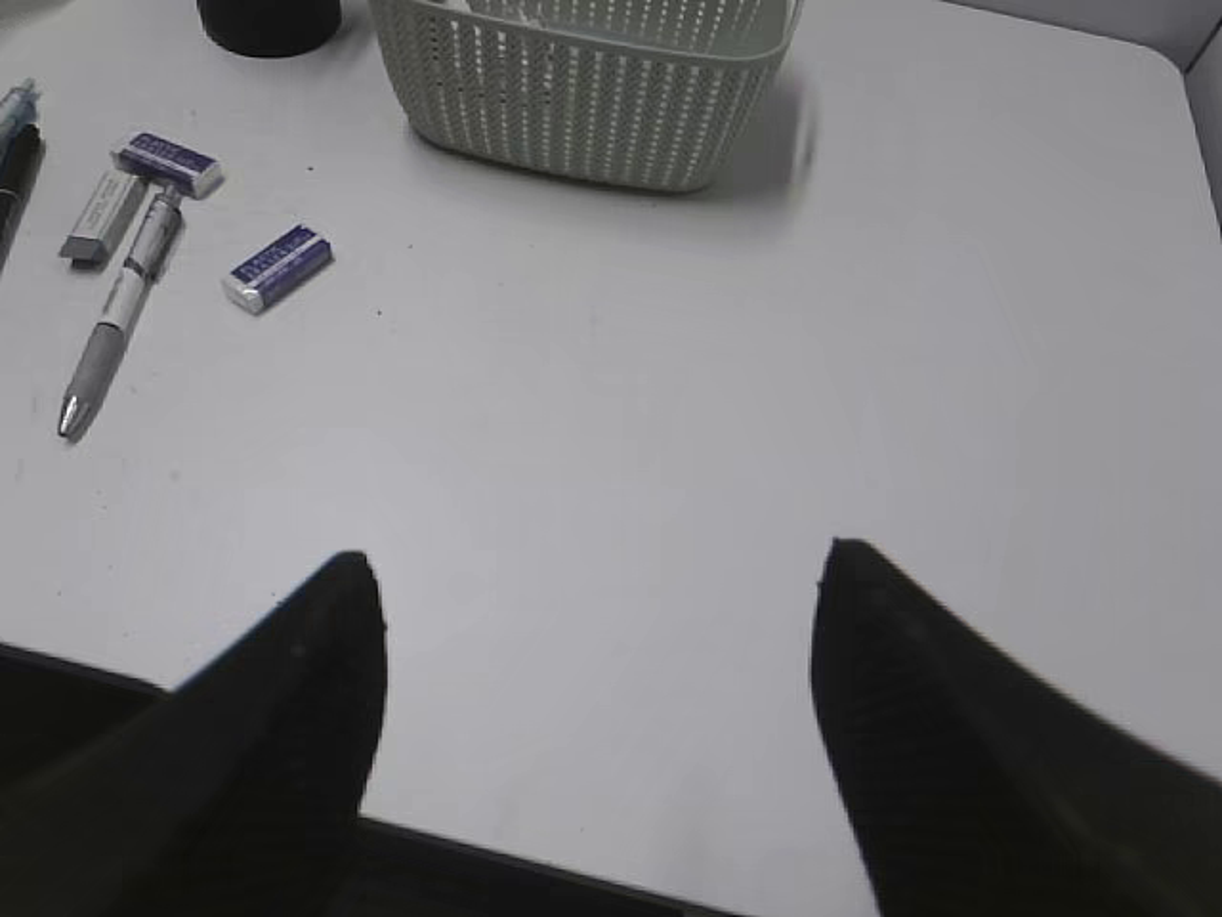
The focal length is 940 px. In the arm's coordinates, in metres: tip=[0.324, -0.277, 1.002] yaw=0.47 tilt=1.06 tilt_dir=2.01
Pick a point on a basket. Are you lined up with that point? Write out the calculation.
Basket: at (634, 94)
Where the gripper would land, going straight down: (557, 915)
Gap right in the picture ≈ 0.030 m
Gap up in the picture ≈ 0.330 m
Picture right, in the arm's axes = (cos(yaw), sin(yaw)) = (cos(0.47), sin(0.47)) = (0.892, 0.453)
Picture up, in the arm's axes = (-sin(yaw), cos(yaw)) = (-0.453, 0.892)
Move = gap right × picture right + gap up × picture up = 0.030 × (0.892, 0.453) + 0.330 × (-0.453, 0.892) = (-0.123, 0.308) m
Goal = tip + move = (0.324, -0.277) + (-0.123, 0.308) = (0.201, 0.031) m
Distance to move = √((-0.123)² + 0.308²) = 0.332 m
Lined up (within 0.02 m)? 0.332 ≥ 0.02, so no
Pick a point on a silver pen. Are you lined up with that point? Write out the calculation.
Silver pen: at (163, 220)
Where the gripper would land, going straight down: (557, 915)
Gap right in the picture ≈ -0.187 m
Gap up in the picture ≈ 0.289 m
Picture right, in the arm's axes = (cos(yaw), sin(yaw)) = (cos(0.47), sin(0.47)) = (0.892, 0.453)
Picture up, in the arm's axes = (-sin(yaw), cos(yaw)) = (-0.453, 0.892)
Move = gap right × picture right + gap up × picture up = -0.187 × (0.892, 0.453) + 0.289 × (-0.453, 0.892) = (-0.298, 0.173) m
Goal = tip + move = (0.324, -0.277) + (-0.298, 0.173) = (0.026, -0.104) m
Distance to move = √((-0.298)² + 0.173²) = 0.345 m
Lined up (within 0.02 m)? 0.345 ≥ 0.02, so no
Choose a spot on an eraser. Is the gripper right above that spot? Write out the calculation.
Eraser: at (270, 276)
Where the gripper would land, going straight down: (557, 915)
Gap right in the picture ≈ -0.133 m
Gap up in the picture ≈ 0.256 m
Picture right, in the arm's axes = (cos(yaw), sin(yaw)) = (cos(0.47), sin(0.47)) = (0.892, 0.453)
Picture up, in the arm's axes = (-sin(yaw), cos(yaw)) = (-0.453, 0.892)
Move = gap right × picture right + gap up × picture up = -0.133 × (0.892, 0.453) + 0.256 × (-0.453, 0.892) = (-0.235, 0.168) m
Goal = tip + move = (0.324, -0.277) + (-0.235, 0.168) = (0.089, -0.109) m
Distance to move = √((-0.235)² + 0.168²) = 0.289 m
Lined up (within 0.02 m)? 0.289 ≥ 0.02, so no
